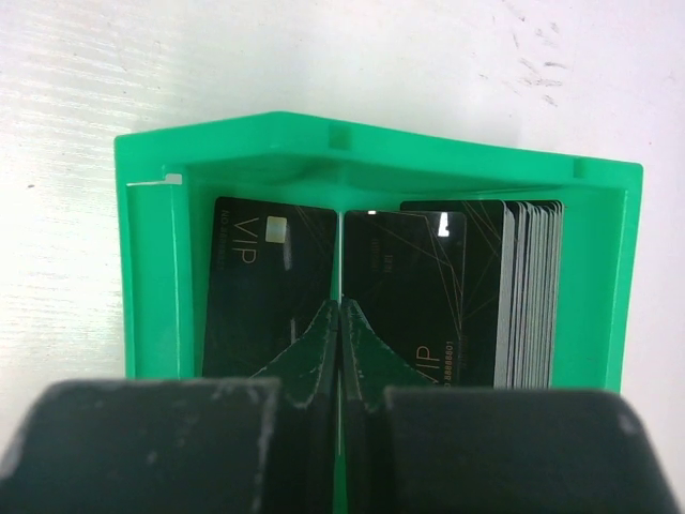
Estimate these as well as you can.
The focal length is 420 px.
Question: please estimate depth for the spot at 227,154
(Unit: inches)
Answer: 4.3 inches.

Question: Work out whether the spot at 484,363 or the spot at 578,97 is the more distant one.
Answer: The spot at 578,97.

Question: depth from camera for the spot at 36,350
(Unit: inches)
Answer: 6.0 inches.

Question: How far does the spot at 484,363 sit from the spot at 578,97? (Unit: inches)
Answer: 7.1 inches.

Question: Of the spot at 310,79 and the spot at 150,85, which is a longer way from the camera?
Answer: The spot at 310,79.

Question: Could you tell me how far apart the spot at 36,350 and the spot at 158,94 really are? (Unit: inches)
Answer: 4.2 inches.

